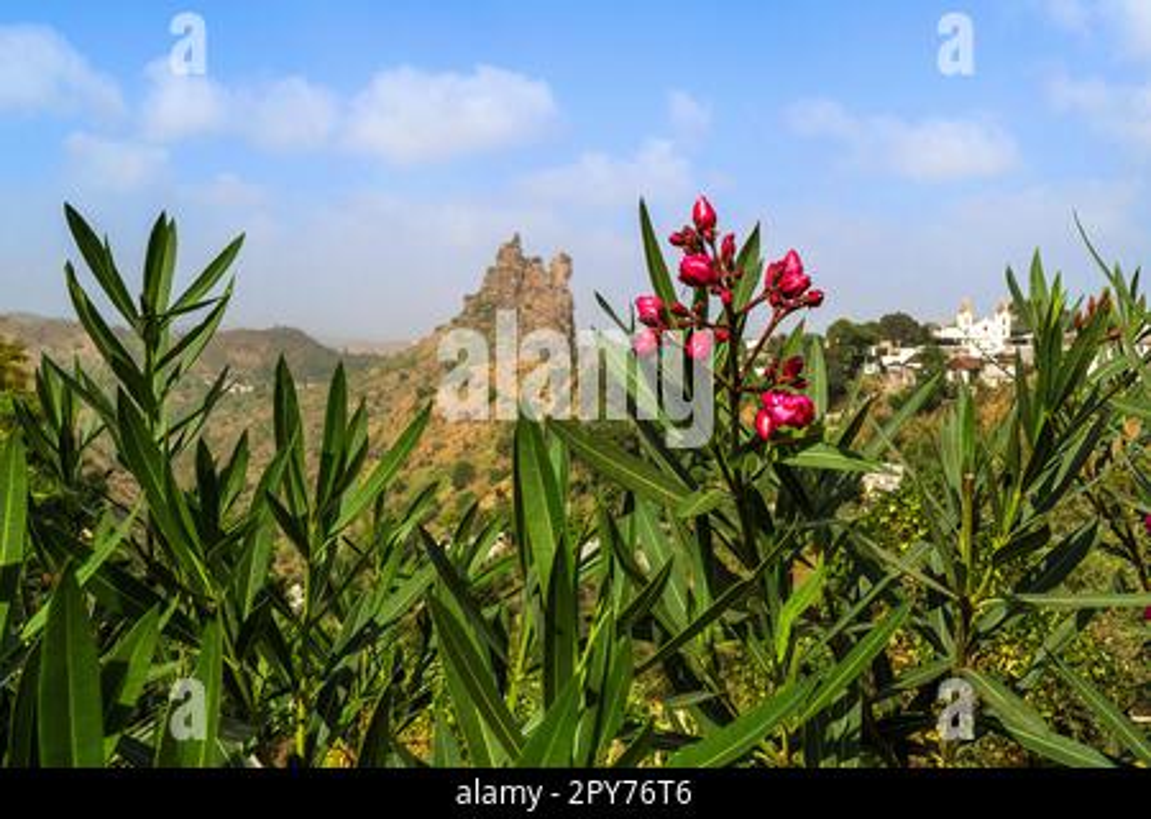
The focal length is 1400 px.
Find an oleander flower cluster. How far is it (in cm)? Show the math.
Location: (732, 318)
Endpoints: (679, 231), (801, 428)
Size in the image = sqrt((801 - 679)**2 + (428 - 231)**2) = 232 px
Actual size ~ 17.0 cm
Distance from the camera = focal length * actual size / size in the image = 1400 * 17.0 / 232 = 102.6 cm
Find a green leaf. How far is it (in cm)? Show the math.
Location: (70, 684)
Endpoints: (65, 572), (72, 766)
Size in the image = sqrt((72 - 65)**2 + (766 - 572)**2) = 194 px
Actual size ~ 9.7 cm
Distance from the camera = focal length * actual size / size in the image = 1400 * 9.7 / 194 = 70.0 cm
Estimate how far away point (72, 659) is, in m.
0.695
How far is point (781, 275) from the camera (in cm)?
105.0
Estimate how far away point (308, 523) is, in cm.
102.5
